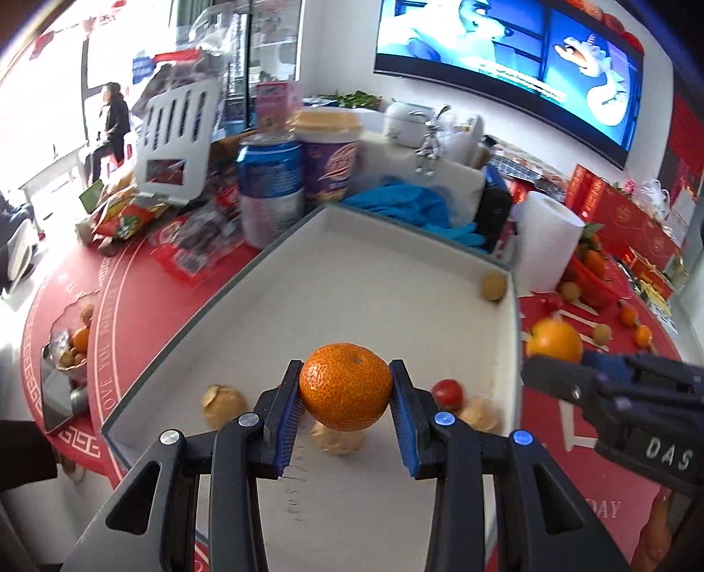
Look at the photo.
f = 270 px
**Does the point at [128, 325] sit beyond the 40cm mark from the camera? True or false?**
false

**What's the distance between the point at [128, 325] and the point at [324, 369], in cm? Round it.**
21cm

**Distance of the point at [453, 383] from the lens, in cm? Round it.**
15cm

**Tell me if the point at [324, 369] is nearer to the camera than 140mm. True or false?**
true

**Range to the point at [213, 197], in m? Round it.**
0.27m

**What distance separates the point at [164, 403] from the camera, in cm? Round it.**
14cm

